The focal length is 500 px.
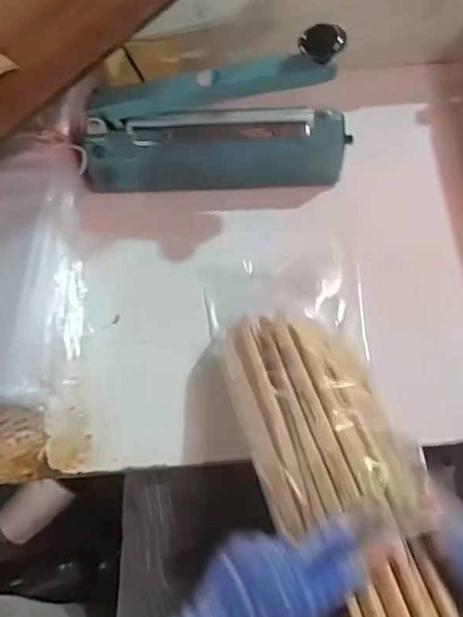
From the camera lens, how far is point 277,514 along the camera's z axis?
414mm

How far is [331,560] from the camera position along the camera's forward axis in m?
0.34

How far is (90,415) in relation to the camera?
1.763ft

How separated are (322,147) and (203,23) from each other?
22.0 cm

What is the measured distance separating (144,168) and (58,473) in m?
0.35

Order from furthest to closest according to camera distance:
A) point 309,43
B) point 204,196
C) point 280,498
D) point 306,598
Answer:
point 204,196 → point 309,43 → point 280,498 → point 306,598

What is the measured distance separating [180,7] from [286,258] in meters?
0.32

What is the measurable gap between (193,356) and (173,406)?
0.182ft

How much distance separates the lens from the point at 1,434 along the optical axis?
1.756 ft

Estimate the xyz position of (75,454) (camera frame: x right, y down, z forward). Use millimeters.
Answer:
(-156, 143, 526)

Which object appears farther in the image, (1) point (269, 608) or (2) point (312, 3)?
(2) point (312, 3)

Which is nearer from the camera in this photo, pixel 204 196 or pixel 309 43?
pixel 309 43

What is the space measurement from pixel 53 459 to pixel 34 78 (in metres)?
0.39

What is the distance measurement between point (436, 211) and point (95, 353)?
1.415 ft

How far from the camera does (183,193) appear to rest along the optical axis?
63.6 centimetres

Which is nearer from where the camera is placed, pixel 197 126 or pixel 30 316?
pixel 30 316

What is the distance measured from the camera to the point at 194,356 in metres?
0.55

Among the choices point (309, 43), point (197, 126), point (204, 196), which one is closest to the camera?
point (309, 43)

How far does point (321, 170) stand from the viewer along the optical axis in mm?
601

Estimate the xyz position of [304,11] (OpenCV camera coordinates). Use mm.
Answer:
(90, -367, 583)

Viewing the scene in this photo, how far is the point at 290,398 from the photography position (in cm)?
44.1

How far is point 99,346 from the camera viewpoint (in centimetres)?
56.0

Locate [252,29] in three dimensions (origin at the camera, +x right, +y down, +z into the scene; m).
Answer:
(0.027, -0.362, 0.614)
